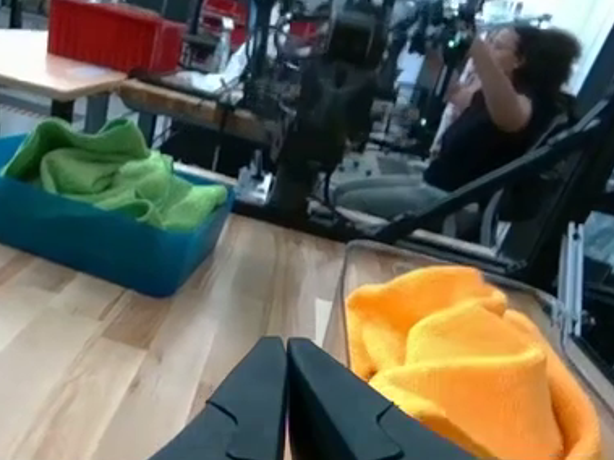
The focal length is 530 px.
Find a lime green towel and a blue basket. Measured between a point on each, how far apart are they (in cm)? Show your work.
Lime green towel: at (99, 169), depth ≈ 50.3 cm
Blue basket: at (146, 258), depth ≈ 46.1 cm
Offset in the image plane ≈ 10.2 cm
Depth offset = 50.3 - 46.1 = 4.2 cm
Distance = √(offset in the image plane² + depth offset²) = √(10.2² + 4.2²) = 11.0 cm
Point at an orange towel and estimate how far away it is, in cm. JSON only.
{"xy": [456, 357], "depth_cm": 28.2}
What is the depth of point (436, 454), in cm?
6.2
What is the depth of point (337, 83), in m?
0.539
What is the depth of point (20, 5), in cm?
431.6
